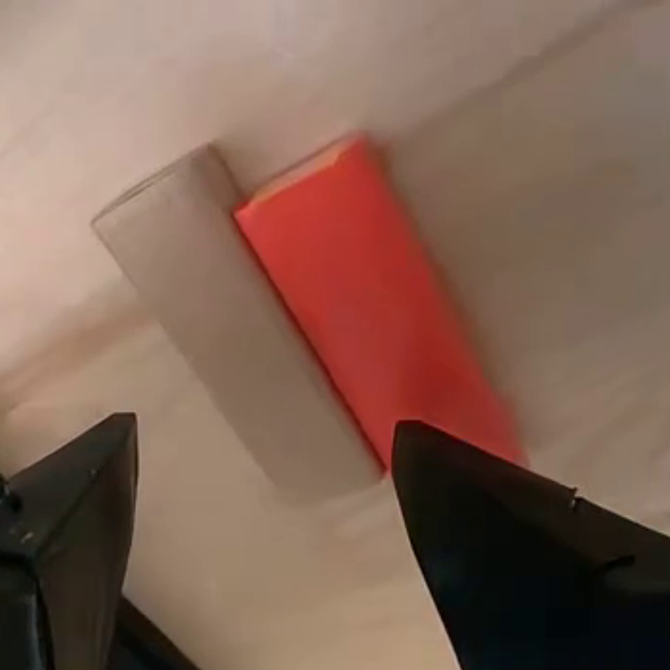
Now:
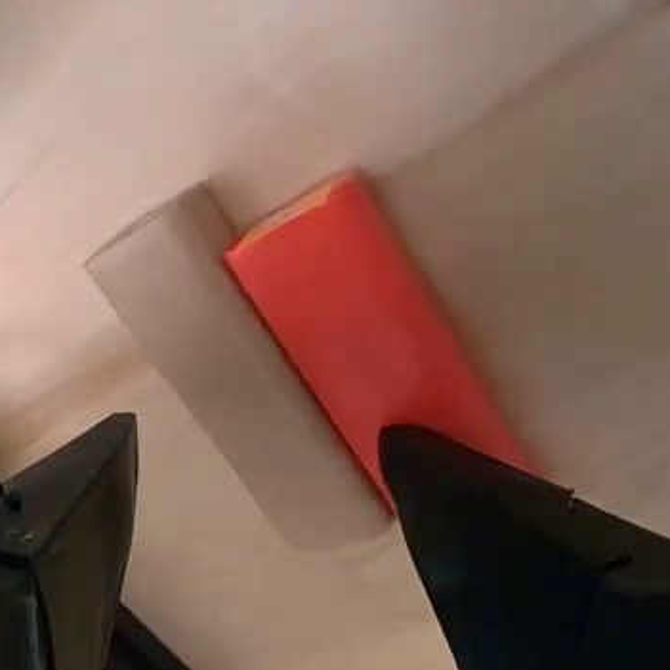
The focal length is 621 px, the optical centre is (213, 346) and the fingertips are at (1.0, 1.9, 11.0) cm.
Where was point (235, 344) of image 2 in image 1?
[242, 301]
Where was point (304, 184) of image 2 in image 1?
[312, 146]
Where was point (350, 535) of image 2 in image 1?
[341, 489]
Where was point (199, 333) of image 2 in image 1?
[206, 290]
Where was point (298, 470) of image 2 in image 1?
[298, 424]
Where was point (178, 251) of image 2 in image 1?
[189, 209]
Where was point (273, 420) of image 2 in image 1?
[276, 375]
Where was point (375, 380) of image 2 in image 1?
[376, 345]
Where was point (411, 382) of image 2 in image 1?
[410, 349]
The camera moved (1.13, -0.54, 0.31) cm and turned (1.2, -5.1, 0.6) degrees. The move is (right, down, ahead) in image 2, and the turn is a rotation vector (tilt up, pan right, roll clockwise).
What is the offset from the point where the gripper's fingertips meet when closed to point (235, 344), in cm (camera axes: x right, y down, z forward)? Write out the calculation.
Match in image 1: (242, 301)
Lens distortion: small
Without the rotation = (242, 301) rotated by (-1.2, 5.1, -0.6) degrees = (297, 313)
Parallax in x = 297 − 235 = 62 px
Pixels from centre = 297 − 213 = 84 px
Depth = (focal length × move right − pixels from centre × move ahead) / parallax = (621 × 1.13 − 84 × 0.31) / 62 = (701.73 − 26.04) / 62 = 675.69 / 62 = 10.9 cm
Right of the camera = (x − centre x) × depth / focal length = (235 − 213) × 10.9 / 621 = 0.4 cm
Down from the camera = (y − centre y) × depth / focal length = (344 − 346) × 10.9 / 621 = 0.0 cm
Offset = (right, down, depth) − fingertips = (0.4, 0.0, 10.9) − (1.0, 1.9, 11.0) = (-0.6, -1.9, -0.1) cm
If I closed now, would that point be between the fingertips? no
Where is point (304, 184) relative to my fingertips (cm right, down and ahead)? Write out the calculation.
Match in image 1: (312, 146)
Lens distortion: small
Without the rotation = (312, 146) rotated by (-1.2, 5.1, -0.6) degrees = (367, 155)
Parallax in x = 367 − 304 = 63 px
Pixels from centre = 367 − 213 = 154 px
Depth = (focal length × move right − pixels from centre × move ahead) / parallax = (621 × 1.13 − 154 × 0.31) / 63 = (701.73 − 47.74) / 63 = 653.99 / 63 = 10.4 cm
Right of the camera = (x − centre x) × depth / focal length = (304 − 213) × 10.4 / 621 = 1.5 cm
Down from the camera = (y − centre y) × depth / focal length = (184 − 346) × 10.4 / 621 = -2.7 cm
Offset = (right, down, depth) − fingertips = (1.5, -2.7, 10.4) − (1.0, 1.9, 11.0) = (0.5, -4.6, -0.6) cm
If I closed now, would that point be between the fingertips? no
